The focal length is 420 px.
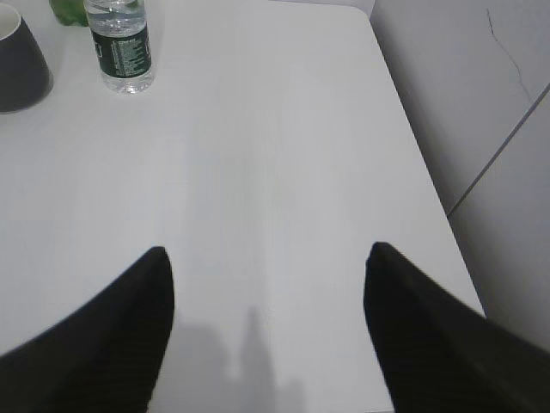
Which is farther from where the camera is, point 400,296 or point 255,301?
point 255,301

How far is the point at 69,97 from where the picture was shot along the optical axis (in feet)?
1.537

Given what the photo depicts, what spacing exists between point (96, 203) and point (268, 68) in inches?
10.63

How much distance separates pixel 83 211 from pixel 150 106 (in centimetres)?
14.9

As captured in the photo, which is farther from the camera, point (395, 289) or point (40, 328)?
point (40, 328)

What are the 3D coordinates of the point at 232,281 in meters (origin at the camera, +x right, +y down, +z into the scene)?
(-0.037, 0.076, 0.355)

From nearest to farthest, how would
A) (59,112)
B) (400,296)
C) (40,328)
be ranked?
(400,296), (40,328), (59,112)

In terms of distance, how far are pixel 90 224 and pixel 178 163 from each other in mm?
101

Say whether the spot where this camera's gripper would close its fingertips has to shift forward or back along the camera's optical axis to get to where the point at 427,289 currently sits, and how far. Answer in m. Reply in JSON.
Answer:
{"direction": "back", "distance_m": 0.029}

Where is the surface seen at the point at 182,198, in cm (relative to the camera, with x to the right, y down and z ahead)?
(-9.0, 0.7, 40.1)

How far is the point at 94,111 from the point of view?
459 millimetres

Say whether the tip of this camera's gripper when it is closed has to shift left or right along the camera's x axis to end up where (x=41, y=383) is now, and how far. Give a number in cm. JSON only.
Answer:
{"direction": "left", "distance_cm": 3.3}

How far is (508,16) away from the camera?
0.402 metres

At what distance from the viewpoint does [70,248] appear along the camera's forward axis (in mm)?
359

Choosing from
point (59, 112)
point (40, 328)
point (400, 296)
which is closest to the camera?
point (400, 296)

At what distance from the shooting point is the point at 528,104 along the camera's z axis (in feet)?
1.246

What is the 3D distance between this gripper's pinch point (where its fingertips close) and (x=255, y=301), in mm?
235

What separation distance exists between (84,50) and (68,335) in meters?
0.525

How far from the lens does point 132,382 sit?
0.293 ft

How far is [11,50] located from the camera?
397 millimetres

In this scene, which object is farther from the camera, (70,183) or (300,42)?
(300,42)

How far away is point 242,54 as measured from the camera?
1.794 ft

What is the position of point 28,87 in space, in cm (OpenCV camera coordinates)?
(-25.5, -10.6, 43.6)

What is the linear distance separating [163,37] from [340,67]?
0.234 meters

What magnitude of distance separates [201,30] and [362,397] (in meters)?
0.478

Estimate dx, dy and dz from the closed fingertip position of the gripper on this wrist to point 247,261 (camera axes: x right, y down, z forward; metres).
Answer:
(-0.024, 0.036, 0.247)

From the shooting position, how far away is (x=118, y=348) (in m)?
0.081
